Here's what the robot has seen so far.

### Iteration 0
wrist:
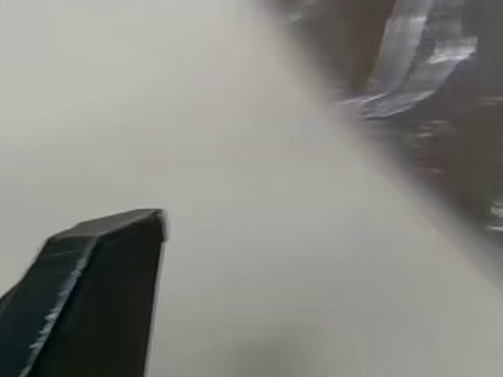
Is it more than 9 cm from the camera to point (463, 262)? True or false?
True.

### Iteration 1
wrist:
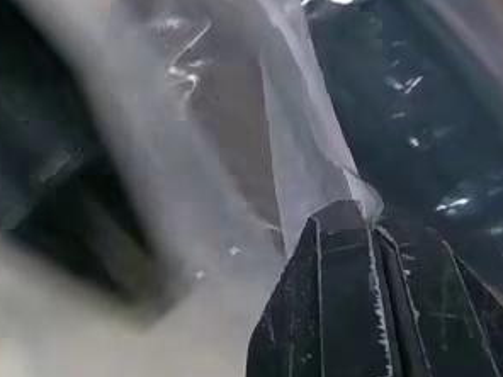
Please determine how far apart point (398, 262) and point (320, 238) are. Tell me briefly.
Approximately 1.1 cm.
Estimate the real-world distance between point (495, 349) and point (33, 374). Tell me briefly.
About 13.4 cm apart.
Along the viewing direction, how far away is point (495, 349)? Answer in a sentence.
That's 6.7 cm.
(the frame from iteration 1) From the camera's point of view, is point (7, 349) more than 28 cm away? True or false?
False.
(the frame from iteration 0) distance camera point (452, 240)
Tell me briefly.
Approximately 16.5 cm.
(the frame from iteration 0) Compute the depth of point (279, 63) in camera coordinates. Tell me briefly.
Roughly 18.8 cm from the viewpoint.
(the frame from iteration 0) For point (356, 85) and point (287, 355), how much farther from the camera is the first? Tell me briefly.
Looks like 5.4 cm.
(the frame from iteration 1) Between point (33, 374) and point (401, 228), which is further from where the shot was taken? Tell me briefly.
Probably point (33, 374).
